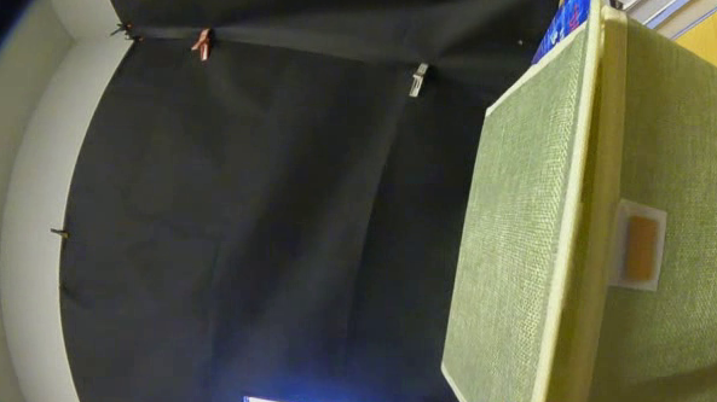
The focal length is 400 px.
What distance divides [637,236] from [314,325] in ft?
3.079

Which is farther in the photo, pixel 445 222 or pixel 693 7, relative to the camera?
pixel 445 222

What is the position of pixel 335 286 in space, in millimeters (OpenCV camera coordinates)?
(-65, 237, 979)

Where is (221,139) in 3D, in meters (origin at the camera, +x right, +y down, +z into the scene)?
(-0.396, -0.196, 1.053)

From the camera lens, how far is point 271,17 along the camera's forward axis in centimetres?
94.2

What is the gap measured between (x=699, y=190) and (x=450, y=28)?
923mm

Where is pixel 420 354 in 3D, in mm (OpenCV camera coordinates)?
(135, 445, 940)

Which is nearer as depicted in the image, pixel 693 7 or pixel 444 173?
pixel 693 7

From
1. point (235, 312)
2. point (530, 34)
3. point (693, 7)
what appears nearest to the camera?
point (693, 7)

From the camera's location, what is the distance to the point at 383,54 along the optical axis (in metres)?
1.010

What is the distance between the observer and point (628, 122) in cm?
13.2

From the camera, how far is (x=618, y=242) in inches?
4.94

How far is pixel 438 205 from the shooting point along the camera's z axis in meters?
0.988

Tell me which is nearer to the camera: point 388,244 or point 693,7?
point 693,7

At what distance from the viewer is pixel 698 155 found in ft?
0.437

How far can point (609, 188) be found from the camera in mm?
125

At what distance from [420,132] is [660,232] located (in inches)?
36.12

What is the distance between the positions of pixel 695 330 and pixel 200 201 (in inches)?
43.08

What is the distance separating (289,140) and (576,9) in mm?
769

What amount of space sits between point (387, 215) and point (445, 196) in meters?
0.157

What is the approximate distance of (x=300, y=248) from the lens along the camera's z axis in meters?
0.999

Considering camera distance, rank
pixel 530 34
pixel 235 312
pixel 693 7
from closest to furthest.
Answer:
1. pixel 693 7
2. pixel 530 34
3. pixel 235 312

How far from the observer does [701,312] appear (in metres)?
0.124
